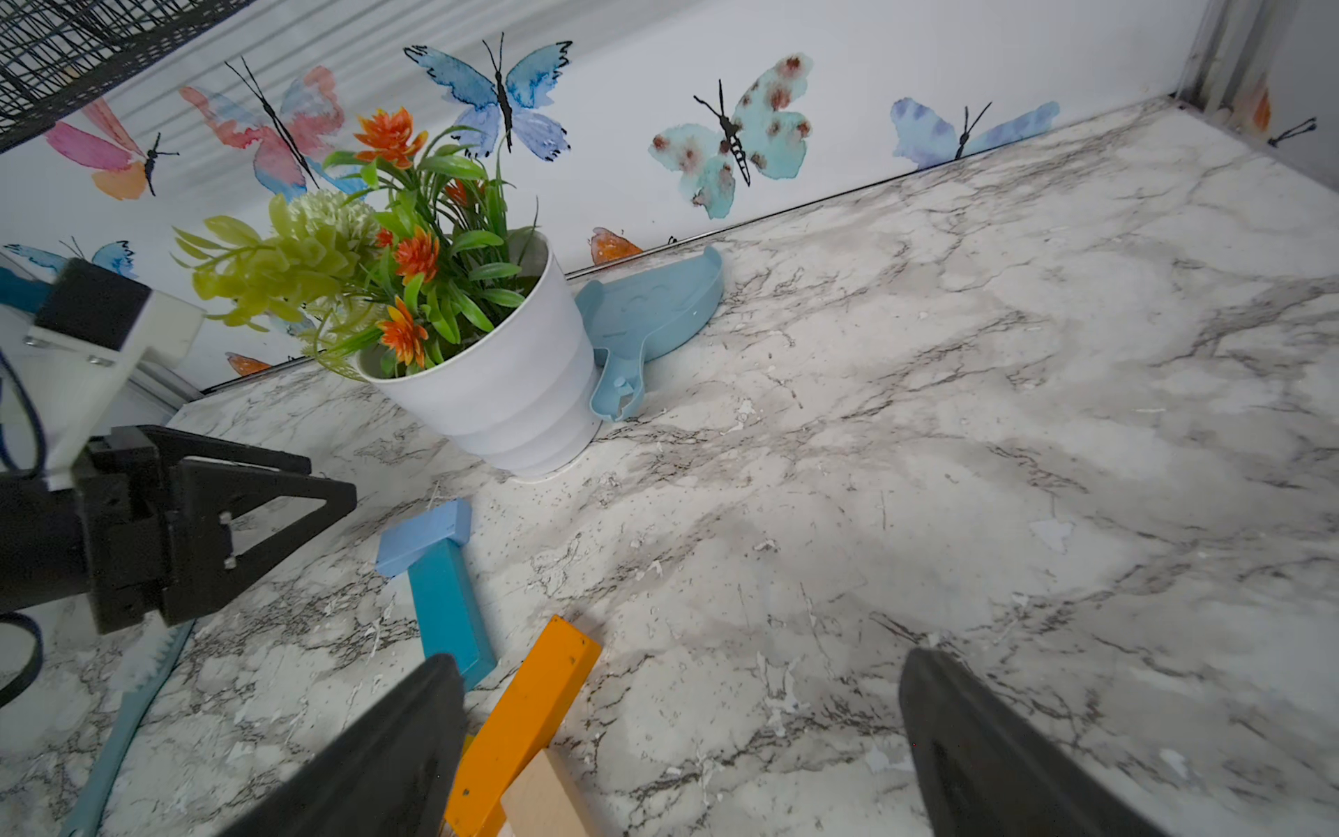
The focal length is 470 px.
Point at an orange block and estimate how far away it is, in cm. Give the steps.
Position in the image: (518, 730)
Opposite edges: (489, 716), (544, 747)
Size in the image = sqrt((544 - 489)**2 + (747 - 716)**2) = 63 px
True size ~ 3.1 cm
Depth = focal length * true size / size in the image = 470 * 3.1 / 63 = 23.1 cm
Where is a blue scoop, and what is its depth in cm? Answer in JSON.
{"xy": [644, 312], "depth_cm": 41.0}
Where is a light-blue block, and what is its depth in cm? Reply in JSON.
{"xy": [420, 547], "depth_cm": 30.9}
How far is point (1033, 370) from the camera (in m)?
0.260
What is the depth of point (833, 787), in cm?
18.1
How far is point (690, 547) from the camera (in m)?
0.263
